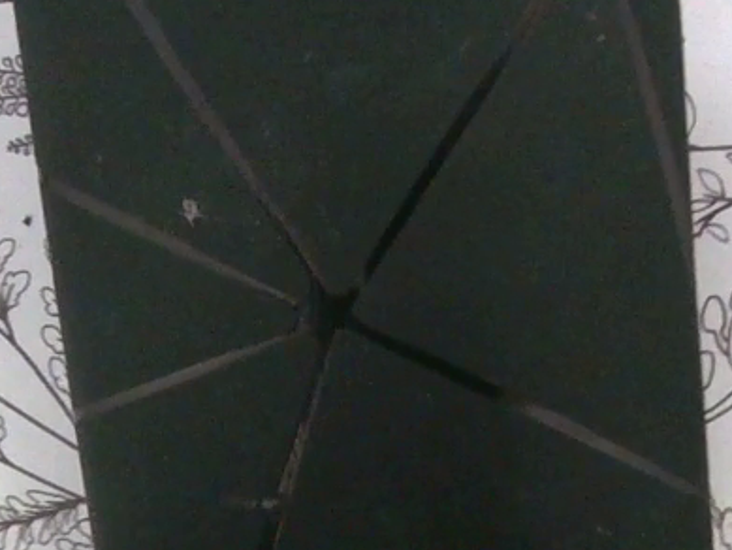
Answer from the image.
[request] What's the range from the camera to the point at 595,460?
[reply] 6 cm
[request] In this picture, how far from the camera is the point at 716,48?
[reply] 9 cm
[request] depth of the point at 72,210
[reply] 7 cm
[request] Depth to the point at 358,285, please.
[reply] 6 cm
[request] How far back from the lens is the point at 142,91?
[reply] 6 cm
